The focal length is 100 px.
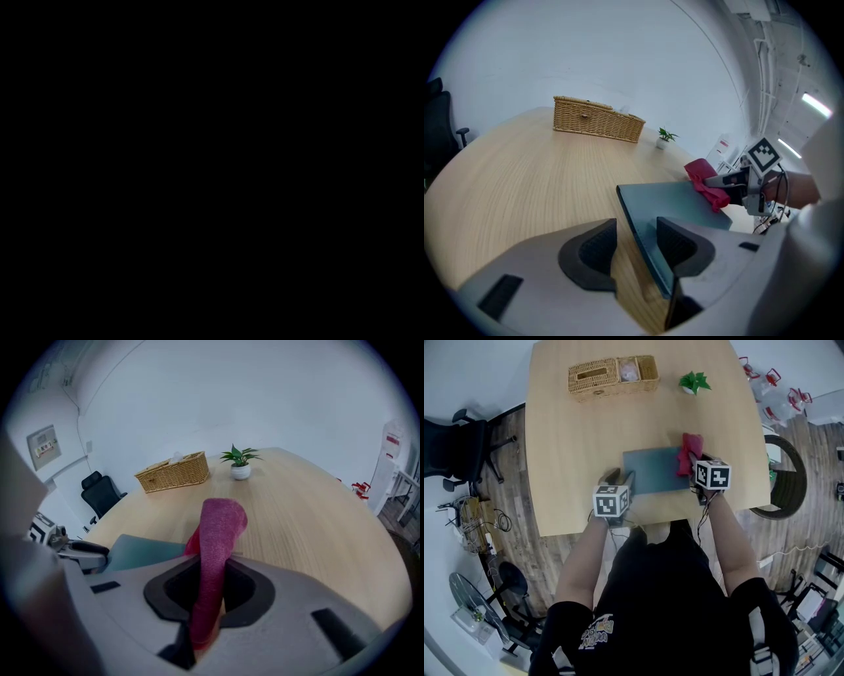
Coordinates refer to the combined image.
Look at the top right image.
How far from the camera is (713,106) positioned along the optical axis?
3.533ft

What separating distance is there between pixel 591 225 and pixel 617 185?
83 mm

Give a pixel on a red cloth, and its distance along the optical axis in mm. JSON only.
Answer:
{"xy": [700, 169], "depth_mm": 253}

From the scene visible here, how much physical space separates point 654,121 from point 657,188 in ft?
3.104

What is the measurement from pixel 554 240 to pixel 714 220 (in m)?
0.255

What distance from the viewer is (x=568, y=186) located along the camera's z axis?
0.129 metres

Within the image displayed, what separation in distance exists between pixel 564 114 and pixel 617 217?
12.14 inches

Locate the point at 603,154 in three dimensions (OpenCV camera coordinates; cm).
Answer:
(-7.6, -3.3, 23.6)

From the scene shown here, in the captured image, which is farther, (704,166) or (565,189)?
(704,166)

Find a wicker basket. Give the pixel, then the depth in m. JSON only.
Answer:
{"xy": [597, 119], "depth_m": 0.284}

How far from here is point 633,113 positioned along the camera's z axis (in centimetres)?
84.0

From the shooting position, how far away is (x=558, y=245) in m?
0.044

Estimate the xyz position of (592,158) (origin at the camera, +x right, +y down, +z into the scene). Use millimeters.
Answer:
(-93, -23, 208)

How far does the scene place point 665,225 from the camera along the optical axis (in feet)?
0.263

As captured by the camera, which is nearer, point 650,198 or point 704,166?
point 650,198

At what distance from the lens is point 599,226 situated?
0.245ft

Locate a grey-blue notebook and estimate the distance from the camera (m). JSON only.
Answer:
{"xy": [680, 201], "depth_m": 0.173}

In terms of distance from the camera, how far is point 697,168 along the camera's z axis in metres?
0.257

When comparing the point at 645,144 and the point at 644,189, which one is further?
the point at 645,144

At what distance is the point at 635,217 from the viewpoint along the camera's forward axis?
11.6 centimetres
